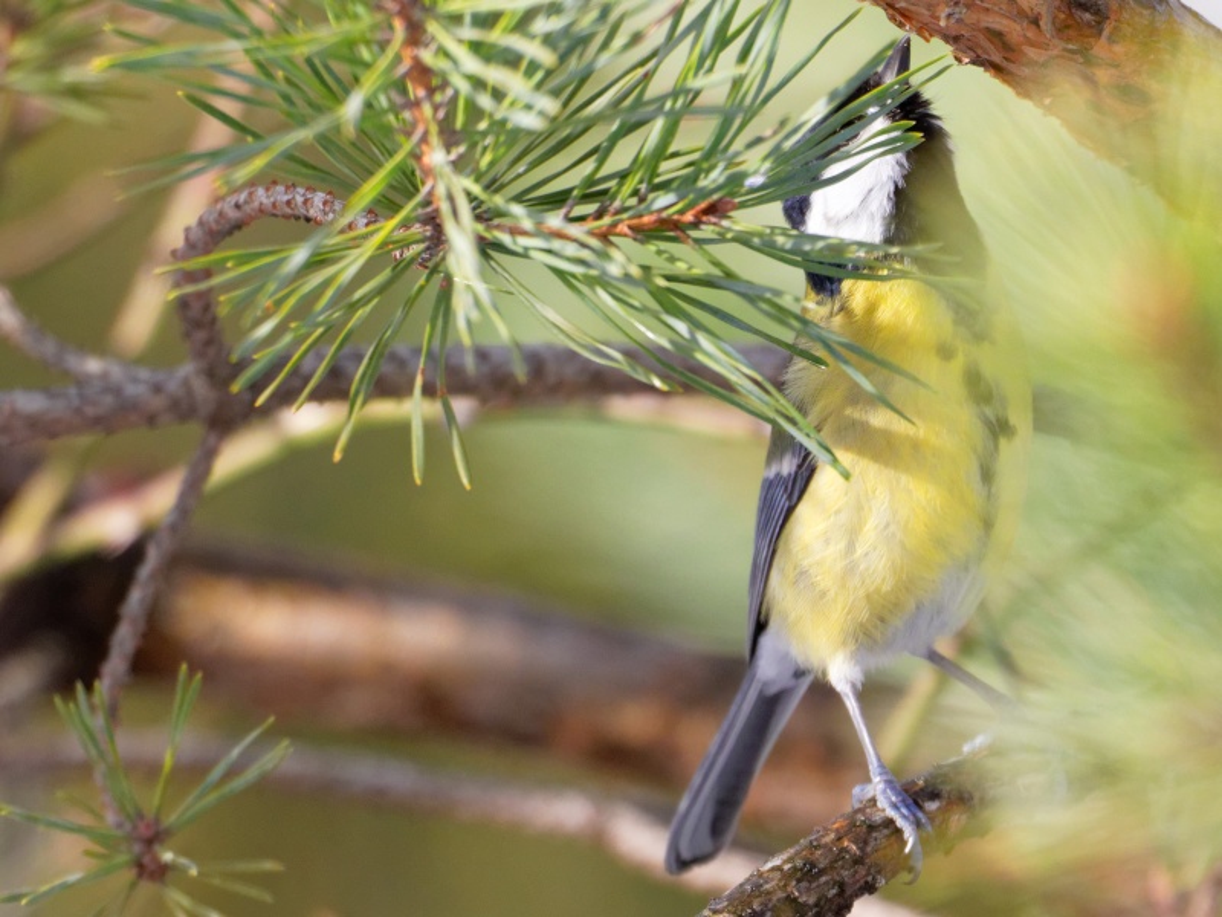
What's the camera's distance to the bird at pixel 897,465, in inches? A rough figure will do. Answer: 12 inches.
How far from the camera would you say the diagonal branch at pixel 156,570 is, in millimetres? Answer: Estimated at 270 millimetres.
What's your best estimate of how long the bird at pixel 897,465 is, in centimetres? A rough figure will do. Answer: Somewhere around 14 centimetres.
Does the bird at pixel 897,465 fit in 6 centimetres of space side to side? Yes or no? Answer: Yes.
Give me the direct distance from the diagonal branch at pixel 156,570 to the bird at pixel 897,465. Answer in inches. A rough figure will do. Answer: I get 5 inches.
